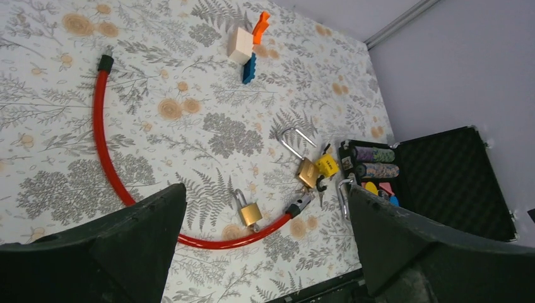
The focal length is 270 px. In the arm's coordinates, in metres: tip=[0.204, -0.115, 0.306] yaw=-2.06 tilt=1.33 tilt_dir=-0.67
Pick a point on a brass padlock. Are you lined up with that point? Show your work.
Brass padlock: at (309, 170)
Spot straight below the gripper: (143, 236)
Error right in the picture ≈ 0.309 m
Error up in the picture ≈ 0.153 m
Picture right, in the arm's axes = (cos(yaw), sin(yaw)) = (cos(-2.06), sin(-2.06)) = (-0.470, -0.883)
Picture up, in the arm's axes = (-sin(yaw), cos(yaw)) = (0.883, -0.470)
Move = error right × picture right + error up × picture up = 0.309 × (-0.470, -0.883) + 0.153 × (0.883, -0.470) = (-0.010, -0.345) m
New position = tip + move = (0.204, -0.115) + (-0.010, -0.345) = (0.194, -0.460) m
Length of the move = √((-0.010)² + (-0.345)²) = 0.345 m
Lined up (within 0.02 m)? 0.345 ≥ 0.02, so no
